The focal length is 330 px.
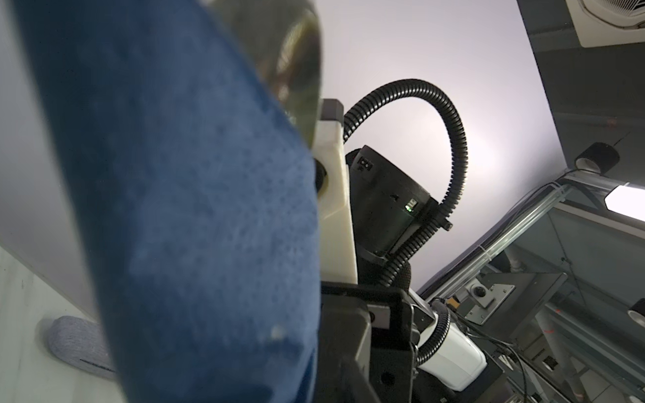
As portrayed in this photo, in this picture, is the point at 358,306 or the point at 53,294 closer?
the point at 358,306

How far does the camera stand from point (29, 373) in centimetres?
37.8

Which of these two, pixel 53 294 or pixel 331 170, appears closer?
pixel 331 170

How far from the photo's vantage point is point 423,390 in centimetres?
43.8

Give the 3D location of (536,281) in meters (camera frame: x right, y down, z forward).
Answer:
(0.440, 0.153, 0.740)

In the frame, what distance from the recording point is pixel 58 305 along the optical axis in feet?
1.561

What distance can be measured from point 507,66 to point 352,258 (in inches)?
27.46

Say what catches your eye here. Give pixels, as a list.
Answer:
- spoon (269, 24)

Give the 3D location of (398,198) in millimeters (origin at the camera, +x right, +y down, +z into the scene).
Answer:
(49, -2, 226)

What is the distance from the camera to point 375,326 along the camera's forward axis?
0.165 metres

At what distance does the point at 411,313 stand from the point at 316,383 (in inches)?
2.62

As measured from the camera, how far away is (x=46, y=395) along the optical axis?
38.1 centimetres

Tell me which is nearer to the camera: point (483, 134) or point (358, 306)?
point (358, 306)

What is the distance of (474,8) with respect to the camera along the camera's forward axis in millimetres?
633

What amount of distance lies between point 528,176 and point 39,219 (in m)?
0.987

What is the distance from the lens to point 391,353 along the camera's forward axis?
16.3 centimetres

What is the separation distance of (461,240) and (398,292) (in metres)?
0.702

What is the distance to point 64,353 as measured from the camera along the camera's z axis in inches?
16.46
